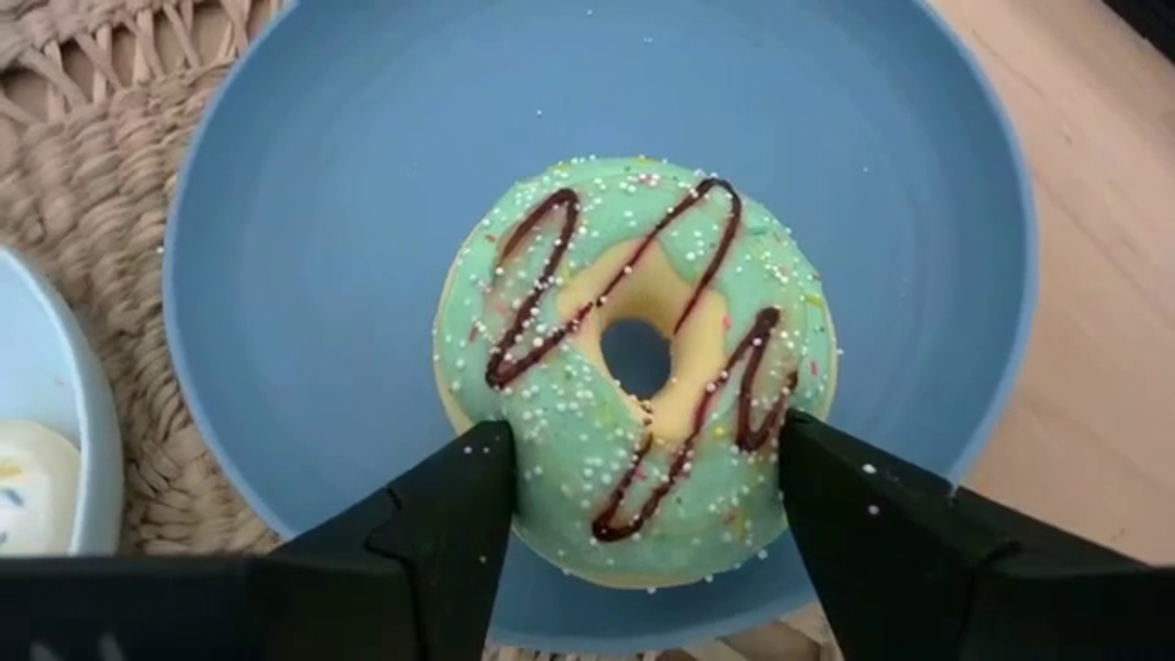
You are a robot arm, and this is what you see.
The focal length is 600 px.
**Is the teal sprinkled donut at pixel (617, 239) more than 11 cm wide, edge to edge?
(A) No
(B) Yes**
A

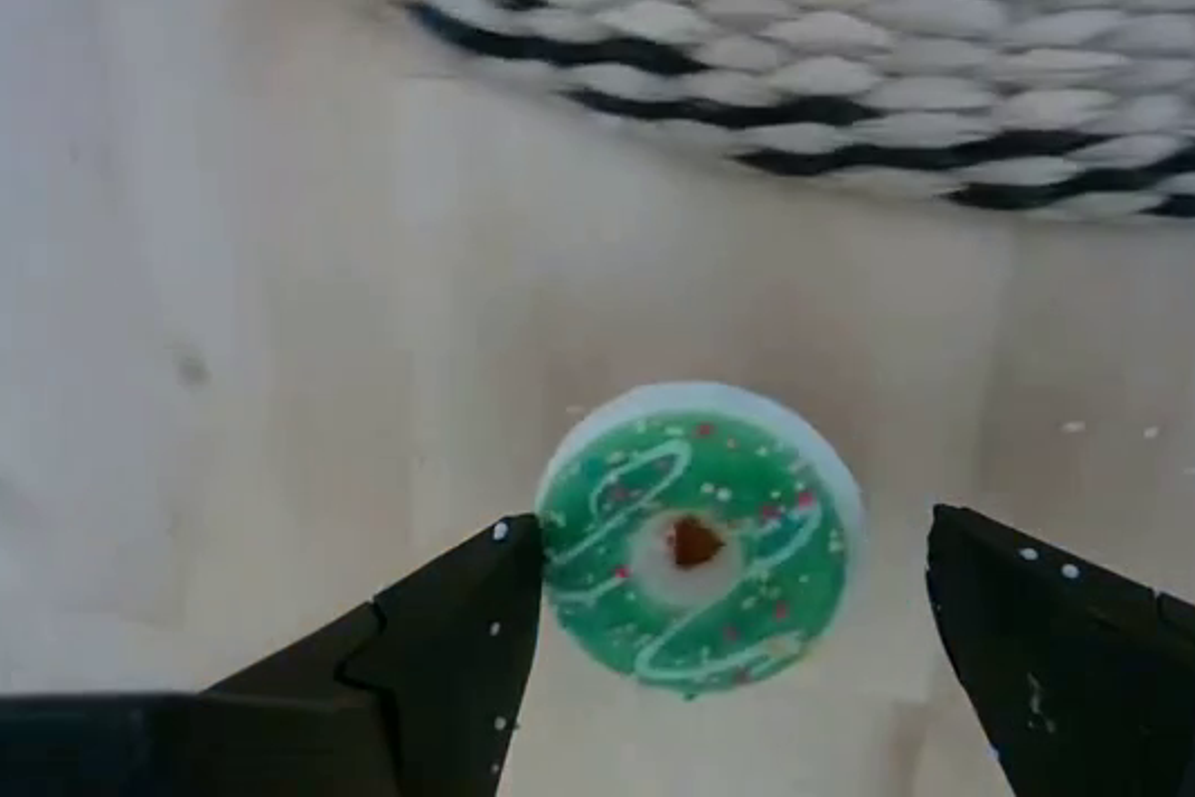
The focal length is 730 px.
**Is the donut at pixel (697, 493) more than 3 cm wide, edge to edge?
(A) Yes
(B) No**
A

